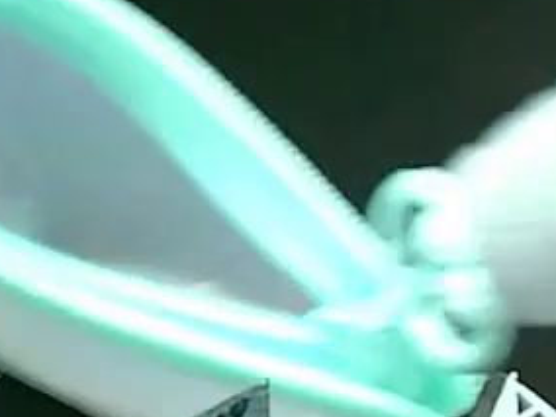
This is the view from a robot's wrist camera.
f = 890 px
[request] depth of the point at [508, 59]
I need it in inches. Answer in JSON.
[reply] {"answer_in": 14.5}
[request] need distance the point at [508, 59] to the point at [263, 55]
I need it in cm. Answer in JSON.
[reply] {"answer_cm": 10.2}
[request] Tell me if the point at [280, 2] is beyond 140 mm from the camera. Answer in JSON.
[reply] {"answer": true}
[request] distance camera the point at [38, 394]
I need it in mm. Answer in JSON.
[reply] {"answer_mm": 293}
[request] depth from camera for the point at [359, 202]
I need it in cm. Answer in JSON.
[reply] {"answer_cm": 33.6}
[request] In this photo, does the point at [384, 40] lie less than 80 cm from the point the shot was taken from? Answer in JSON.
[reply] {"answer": true}
